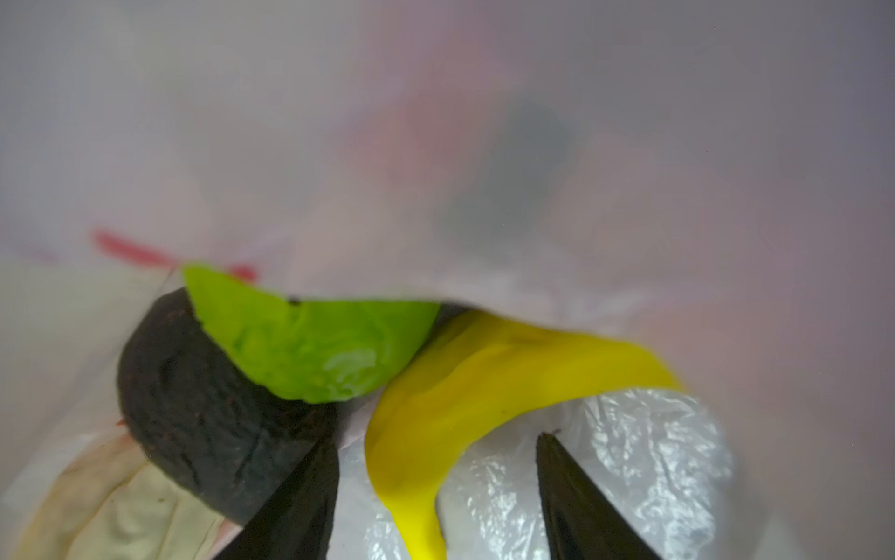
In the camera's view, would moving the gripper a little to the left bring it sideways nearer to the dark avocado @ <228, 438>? yes
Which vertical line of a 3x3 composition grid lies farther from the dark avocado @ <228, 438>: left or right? right
